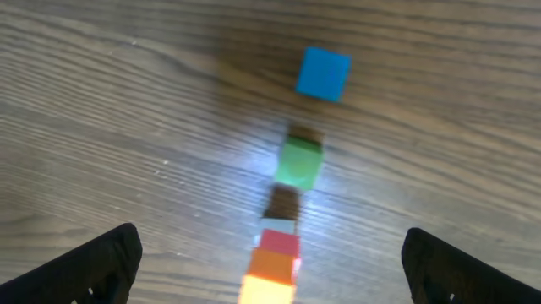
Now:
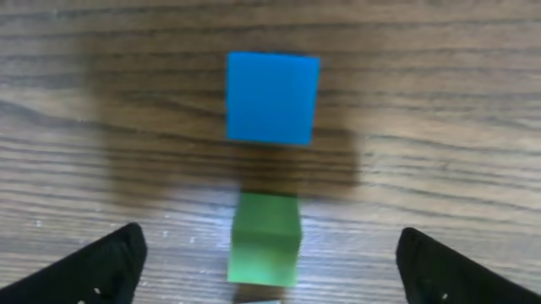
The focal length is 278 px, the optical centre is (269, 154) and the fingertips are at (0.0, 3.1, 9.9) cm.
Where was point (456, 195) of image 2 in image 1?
[421, 164]
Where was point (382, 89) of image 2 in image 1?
[382, 87]
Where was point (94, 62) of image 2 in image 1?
[223, 42]
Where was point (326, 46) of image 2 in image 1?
[355, 56]
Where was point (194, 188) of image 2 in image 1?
[260, 128]
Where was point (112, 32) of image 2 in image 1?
[237, 29]
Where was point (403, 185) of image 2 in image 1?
[387, 150]
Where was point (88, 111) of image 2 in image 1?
[211, 69]
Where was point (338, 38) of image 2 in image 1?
[362, 53]
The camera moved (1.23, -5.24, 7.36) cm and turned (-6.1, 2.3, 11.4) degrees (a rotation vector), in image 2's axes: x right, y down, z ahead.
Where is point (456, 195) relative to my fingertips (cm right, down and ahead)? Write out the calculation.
Same point in image 1: (421, 164)
Lens distortion: small
Without the rotation = (421, 164) rotated by (6.1, -2.3, -11.4) degrees = (404, 106)
Parallax in y = 106 - 195 = -89 px
Pixels from centre = 106 - 154 = -48 px
Depth = (focal length × move down - pixels from centre × move ahead) / parallax = (278 × (-5.24) - (-48) × 7.36) / (-89) = (-1456.72 - (-353.28)) / (-89) = -1103.44 / (-89) = 12.4 cm
Right of the camera = (x - centre x) × depth / focal length = (456 - 269) × 12.4 / 278 = 8.3 cm
Down from the camera = (y - centre y) × depth / focal length = (195 - 154) × 12.4 / 278 = 1.8 cm
From the fingertips = (right, down, depth) - fingertips = (8.3, 1.8, 12.4) - (0.0, 3.1, 9.9) = (8.3, -1.3, 2.5) cm
Between the fingers? no
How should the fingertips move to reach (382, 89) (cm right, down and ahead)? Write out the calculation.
Same point in image 1: (382, 87)
Lens distortion: small
Without the rotation = (382, 87) rotated by (6.1, -2.3, -11.4) degrees = (354, 35)
Parallax in y = 35 - 89 = -54 px
Pixels from centre = 35 - 154 = -119 px
Depth = (focal length × move down - pixels from centre × move ahead) / parallax = (278 × (-5.24) - (-119) × 7.36) / (-54) = (-1456.72 - (-875.84)) / (-54) = -580.88 / (-54) = 10.8 cm
Right of the camera = (x - centre x) × depth / focal length = (382 - 269) × 10.8 / 278 = 4.4 cm
Down from the camera = (y - centre y) × depth / focal length = (89 - 154) × 10.8 / 278 = -2.5 cm
From the fingertips = (right, down, depth) - fingertips = (4.4, -2.5, 10.8) - (0.0, 3.1, 9.9) = (4.4, -5.6, 0.9) cm
Between the fingers? no
